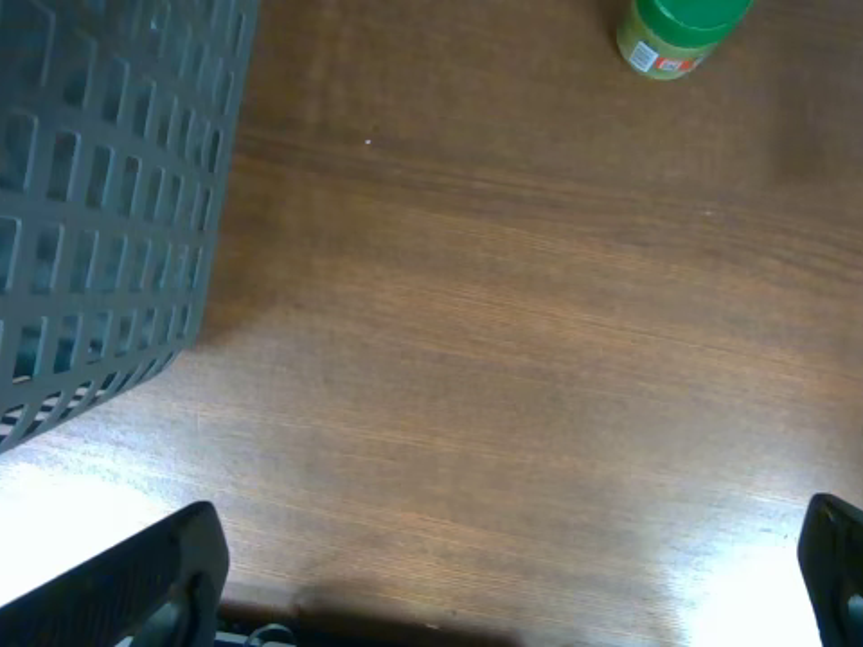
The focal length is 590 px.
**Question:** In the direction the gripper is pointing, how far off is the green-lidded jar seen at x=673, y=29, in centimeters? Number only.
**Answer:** 31.6

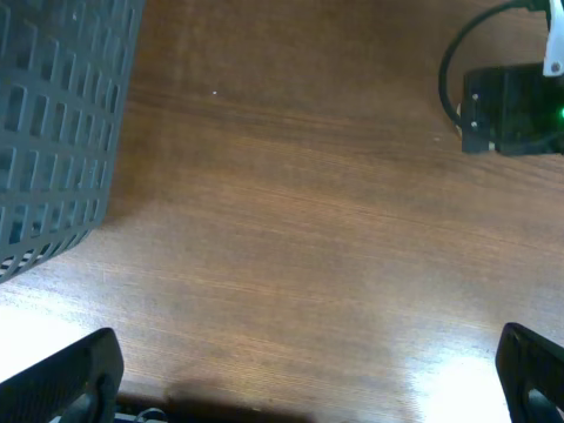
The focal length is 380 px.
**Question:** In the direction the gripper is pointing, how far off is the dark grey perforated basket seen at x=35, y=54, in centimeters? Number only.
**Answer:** 17.7

